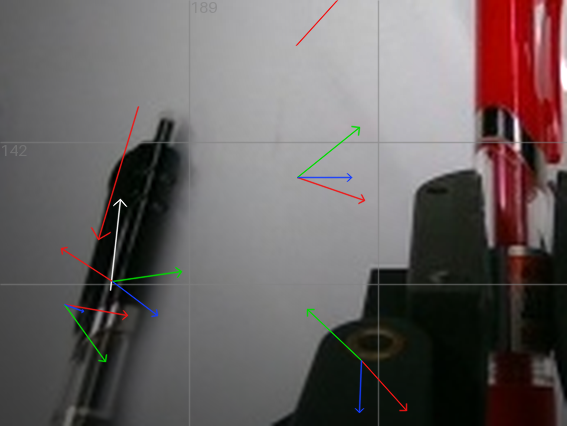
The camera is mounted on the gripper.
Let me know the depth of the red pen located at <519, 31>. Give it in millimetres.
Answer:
105
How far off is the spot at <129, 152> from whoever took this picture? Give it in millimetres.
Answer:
198
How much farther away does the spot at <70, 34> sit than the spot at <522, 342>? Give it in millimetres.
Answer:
144
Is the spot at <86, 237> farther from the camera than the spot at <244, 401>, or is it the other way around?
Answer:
spot at <86, 237>
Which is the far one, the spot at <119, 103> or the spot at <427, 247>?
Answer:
spot at <119, 103>
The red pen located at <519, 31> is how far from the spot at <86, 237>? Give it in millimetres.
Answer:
132
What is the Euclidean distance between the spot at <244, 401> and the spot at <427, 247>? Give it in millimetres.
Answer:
104
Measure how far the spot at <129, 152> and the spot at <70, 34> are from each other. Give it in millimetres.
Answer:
54
